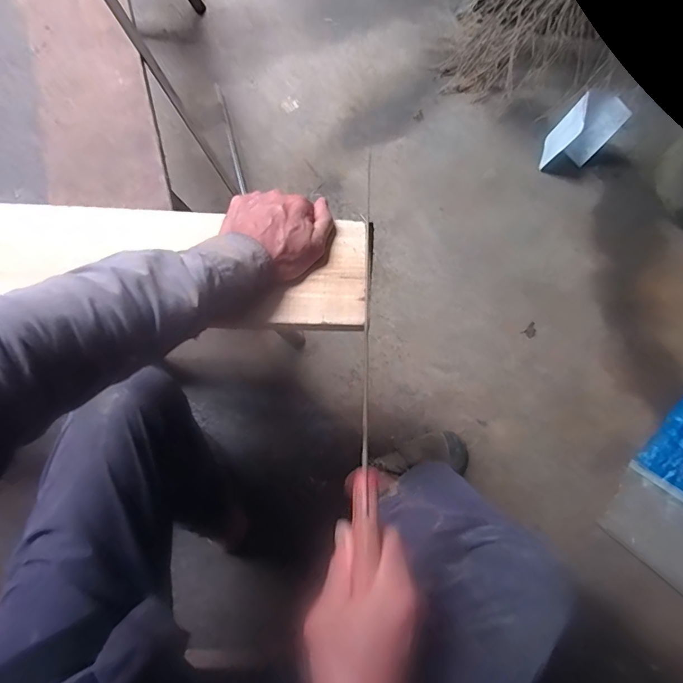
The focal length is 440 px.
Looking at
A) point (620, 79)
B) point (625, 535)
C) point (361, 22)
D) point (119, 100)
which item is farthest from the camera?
point (361, 22)

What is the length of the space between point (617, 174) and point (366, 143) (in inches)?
22.50

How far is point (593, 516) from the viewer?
823 millimetres

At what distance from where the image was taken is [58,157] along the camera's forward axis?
0.51m

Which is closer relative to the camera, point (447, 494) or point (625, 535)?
point (447, 494)

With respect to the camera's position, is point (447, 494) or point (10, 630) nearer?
point (10, 630)

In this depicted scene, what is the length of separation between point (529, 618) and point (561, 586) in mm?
41

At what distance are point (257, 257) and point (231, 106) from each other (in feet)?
2.93

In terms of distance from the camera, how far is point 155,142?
528 millimetres

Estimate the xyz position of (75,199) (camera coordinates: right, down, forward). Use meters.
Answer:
(-0.297, -0.158, 0.489)

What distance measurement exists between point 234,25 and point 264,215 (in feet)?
3.46

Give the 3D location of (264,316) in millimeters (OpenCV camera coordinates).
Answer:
(-77, -25, 441)

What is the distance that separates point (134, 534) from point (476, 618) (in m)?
0.32

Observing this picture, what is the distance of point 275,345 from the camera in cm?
92.1

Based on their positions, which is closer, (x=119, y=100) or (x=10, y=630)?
(x=10, y=630)

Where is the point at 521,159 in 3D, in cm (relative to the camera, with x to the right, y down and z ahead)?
(42.2, -42.6, 102.7)

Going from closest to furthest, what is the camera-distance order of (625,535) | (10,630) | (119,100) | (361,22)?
(10,630) < (119,100) < (625,535) < (361,22)

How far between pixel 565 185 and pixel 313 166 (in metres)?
0.58

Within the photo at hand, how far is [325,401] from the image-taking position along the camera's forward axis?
888 millimetres

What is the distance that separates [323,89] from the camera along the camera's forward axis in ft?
3.62

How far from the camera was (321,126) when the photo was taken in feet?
3.53

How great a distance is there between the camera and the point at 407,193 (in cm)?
102.2

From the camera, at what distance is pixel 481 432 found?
2.939ft
